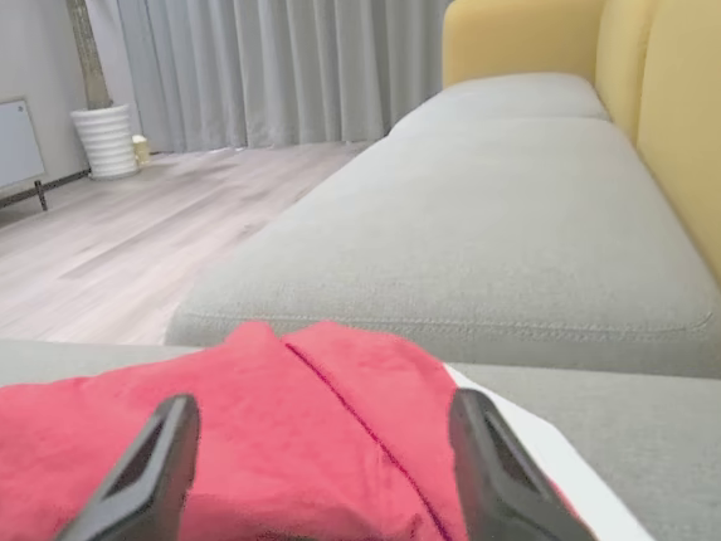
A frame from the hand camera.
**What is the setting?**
It is an indoor room with a sofa, a wood-look floor and curtains.

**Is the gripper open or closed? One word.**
Open

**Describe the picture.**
A gripper is over red and white fabric on a grey and yellow sofa, with a potted plant and grey curtains in the background.

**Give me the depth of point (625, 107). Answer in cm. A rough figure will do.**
Point (625, 107) sits about 156 cm away.

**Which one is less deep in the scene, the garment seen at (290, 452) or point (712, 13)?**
It's the garment seen at (290, 452).

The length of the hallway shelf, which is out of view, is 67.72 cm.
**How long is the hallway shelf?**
67.72 cm

